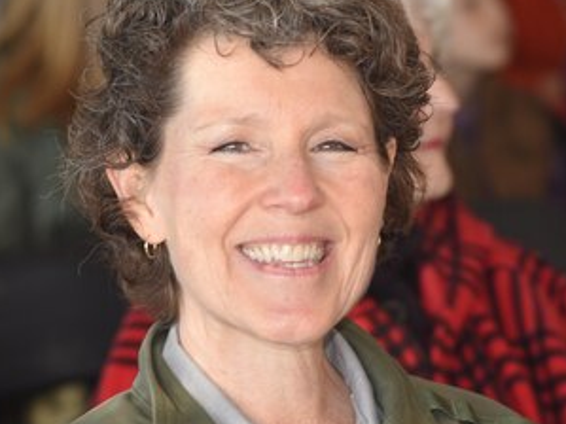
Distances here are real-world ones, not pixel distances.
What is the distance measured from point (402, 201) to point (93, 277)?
1289 millimetres

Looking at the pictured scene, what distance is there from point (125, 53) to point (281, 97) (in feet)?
0.57

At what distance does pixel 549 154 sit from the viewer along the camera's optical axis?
15.4ft

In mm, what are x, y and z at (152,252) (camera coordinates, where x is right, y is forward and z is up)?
(-138, 2100, -43)

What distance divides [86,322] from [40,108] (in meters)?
0.89

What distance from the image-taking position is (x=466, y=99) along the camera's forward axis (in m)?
4.65

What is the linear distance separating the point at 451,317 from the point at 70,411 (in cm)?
87

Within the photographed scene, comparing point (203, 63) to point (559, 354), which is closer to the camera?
point (203, 63)

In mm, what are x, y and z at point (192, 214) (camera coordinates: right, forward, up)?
(-89, 1954, -3)

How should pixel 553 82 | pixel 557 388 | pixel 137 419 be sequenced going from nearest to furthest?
pixel 137 419
pixel 557 388
pixel 553 82

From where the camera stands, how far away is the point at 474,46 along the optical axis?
4550 mm

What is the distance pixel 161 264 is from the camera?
2.09 metres

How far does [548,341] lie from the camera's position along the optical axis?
2.80 meters

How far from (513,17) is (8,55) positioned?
5.32 feet

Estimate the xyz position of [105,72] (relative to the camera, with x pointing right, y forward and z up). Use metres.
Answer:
(-0.18, 2.04, 0.14)

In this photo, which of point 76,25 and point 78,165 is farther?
point 76,25

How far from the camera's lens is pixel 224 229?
1.94m

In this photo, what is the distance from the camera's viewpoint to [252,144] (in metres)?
1.94

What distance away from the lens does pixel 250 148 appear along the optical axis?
6.37 ft

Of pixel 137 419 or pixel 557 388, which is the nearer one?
pixel 137 419

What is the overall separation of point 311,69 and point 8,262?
1.53 m

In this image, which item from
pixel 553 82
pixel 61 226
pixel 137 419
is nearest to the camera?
pixel 137 419

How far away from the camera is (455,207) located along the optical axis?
9.56 ft
